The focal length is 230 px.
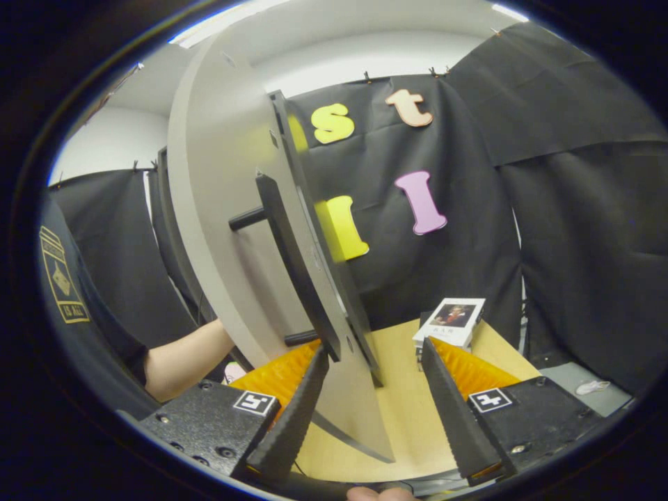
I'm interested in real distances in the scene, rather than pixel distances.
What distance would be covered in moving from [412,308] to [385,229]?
0.427m

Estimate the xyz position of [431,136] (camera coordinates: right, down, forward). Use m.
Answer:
(0.381, -0.545, 0.760)

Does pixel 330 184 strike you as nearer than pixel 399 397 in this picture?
No

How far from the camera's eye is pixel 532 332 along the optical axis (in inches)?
32.84

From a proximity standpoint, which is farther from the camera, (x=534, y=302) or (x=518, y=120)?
(x=534, y=302)

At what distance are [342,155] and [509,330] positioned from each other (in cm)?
133.9

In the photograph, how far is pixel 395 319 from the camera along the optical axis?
0.969m

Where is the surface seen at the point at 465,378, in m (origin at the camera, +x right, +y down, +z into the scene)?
(0.060, 0.071, 0.077)

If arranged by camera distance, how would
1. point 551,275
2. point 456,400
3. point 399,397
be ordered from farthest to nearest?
point 551,275 > point 399,397 > point 456,400

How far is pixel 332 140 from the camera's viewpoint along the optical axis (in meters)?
0.834

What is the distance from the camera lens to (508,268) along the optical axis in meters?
0.834

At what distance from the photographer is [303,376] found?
9.9cm

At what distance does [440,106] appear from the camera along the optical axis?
27.96 inches

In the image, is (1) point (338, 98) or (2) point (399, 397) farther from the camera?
(1) point (338, 98)

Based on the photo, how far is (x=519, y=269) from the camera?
2.706ft

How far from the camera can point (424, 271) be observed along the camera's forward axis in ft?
2.953

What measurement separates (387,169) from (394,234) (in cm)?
30.3

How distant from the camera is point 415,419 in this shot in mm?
370

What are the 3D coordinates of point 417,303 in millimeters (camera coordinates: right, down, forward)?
(373, 271, 937)

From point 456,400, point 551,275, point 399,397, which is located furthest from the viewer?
point 551,275

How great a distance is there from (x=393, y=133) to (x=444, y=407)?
3.201 ft

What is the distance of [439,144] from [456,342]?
2.739 feet

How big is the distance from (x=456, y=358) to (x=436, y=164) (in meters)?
0.890
